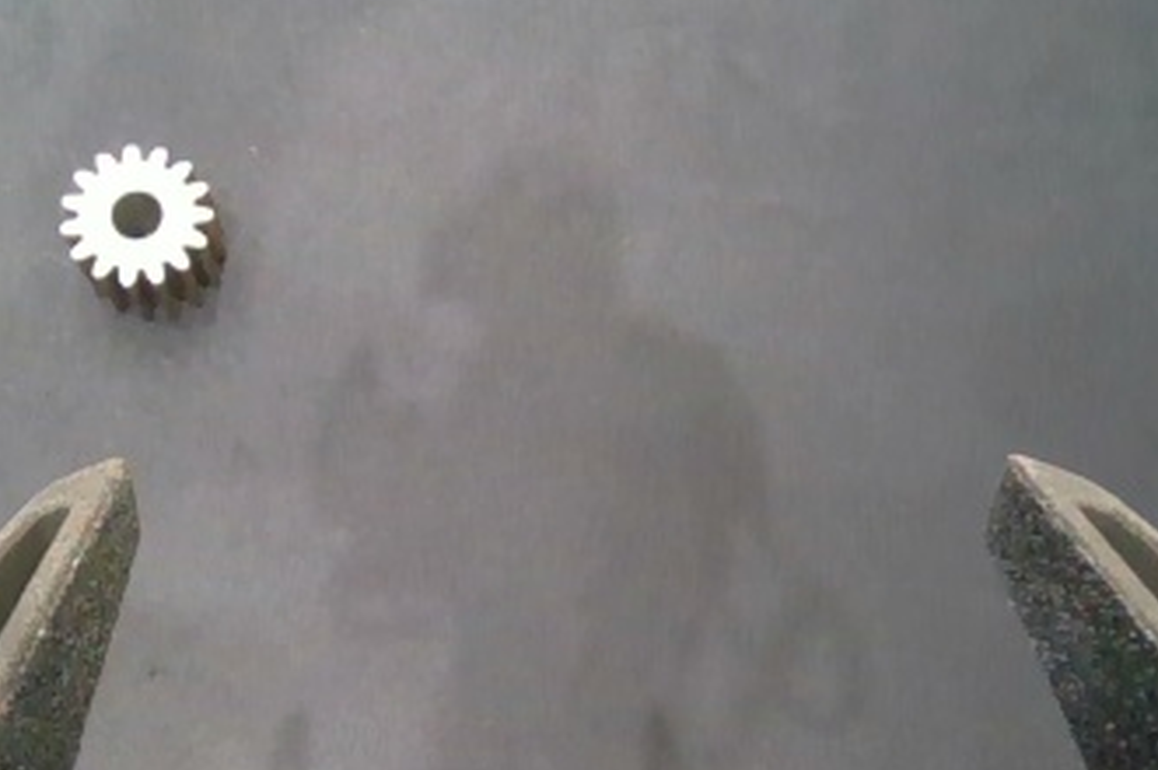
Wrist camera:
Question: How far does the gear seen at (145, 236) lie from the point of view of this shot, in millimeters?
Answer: I'd say 331 millimeters.

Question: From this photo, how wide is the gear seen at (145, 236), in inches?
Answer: About 1.6 inches, judging by the image.

